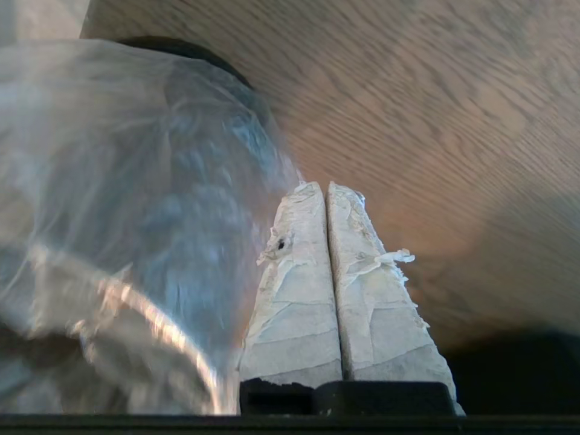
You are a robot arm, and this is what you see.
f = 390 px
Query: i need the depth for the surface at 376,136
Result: 440 millimeters
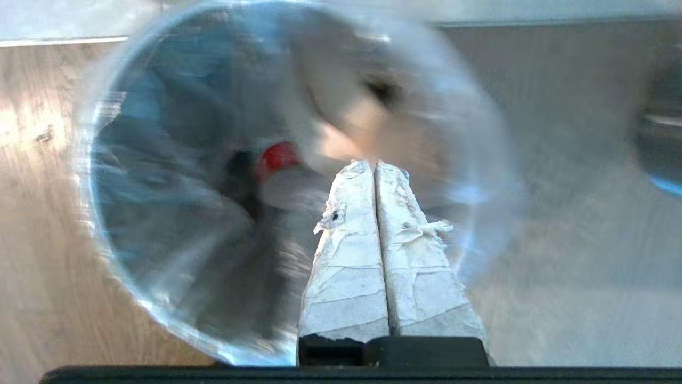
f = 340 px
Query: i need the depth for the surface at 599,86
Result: 440 millimeters
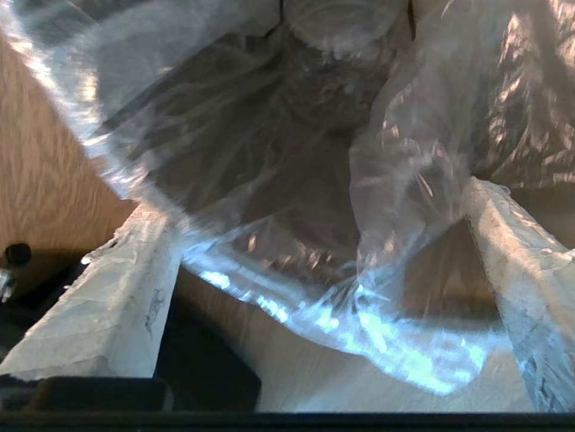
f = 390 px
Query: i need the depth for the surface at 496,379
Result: 556 millimeters
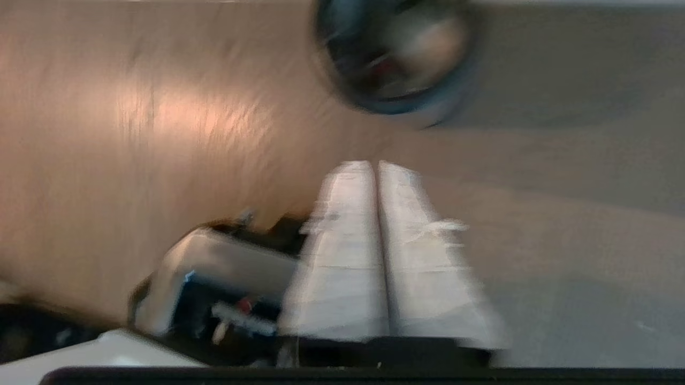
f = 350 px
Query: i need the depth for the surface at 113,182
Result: 1028 millimeters
